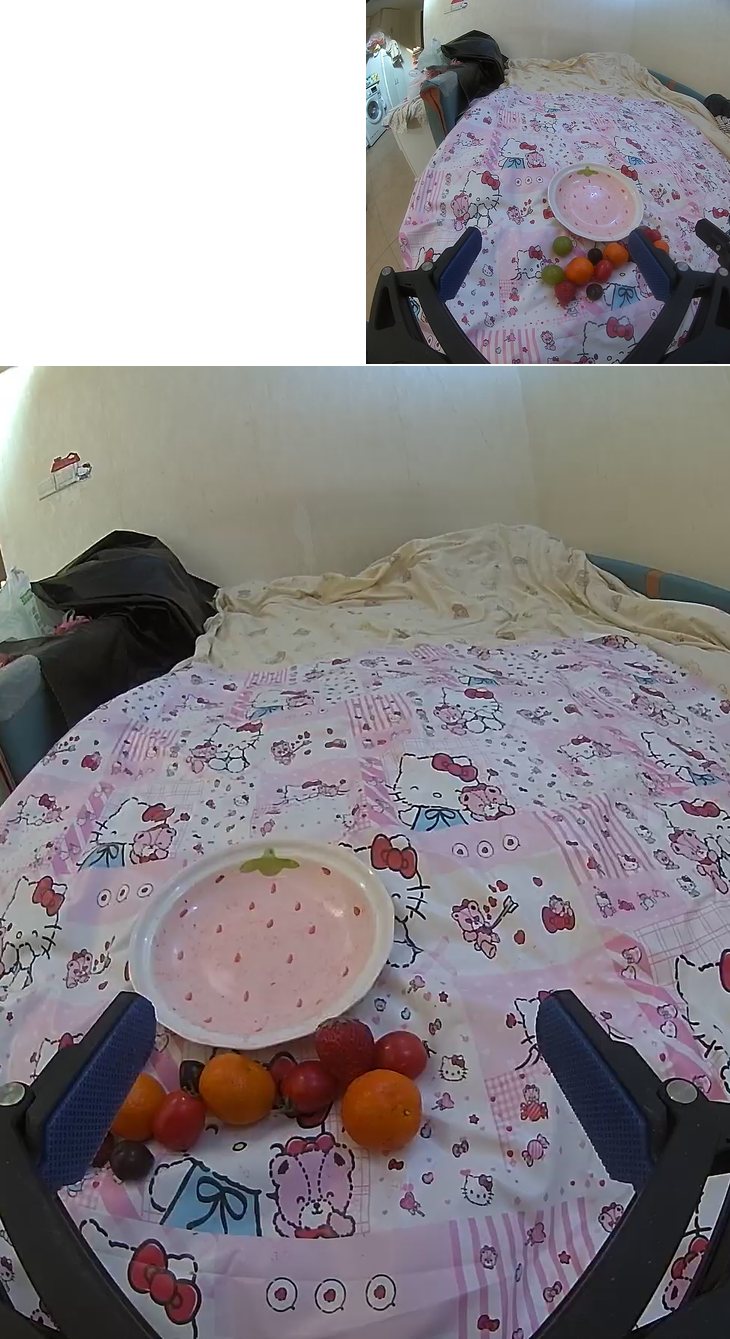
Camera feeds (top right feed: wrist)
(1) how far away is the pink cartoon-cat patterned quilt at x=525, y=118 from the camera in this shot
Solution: 55.1 centimetres
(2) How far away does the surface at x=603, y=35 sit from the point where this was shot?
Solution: 114.8 centimetres
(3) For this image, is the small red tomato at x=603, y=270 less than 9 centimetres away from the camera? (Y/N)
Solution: N
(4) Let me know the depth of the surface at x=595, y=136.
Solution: 51.1 centimetres
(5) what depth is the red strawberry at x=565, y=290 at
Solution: 19.7 centimetres
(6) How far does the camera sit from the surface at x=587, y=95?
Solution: 81.7 centimetres
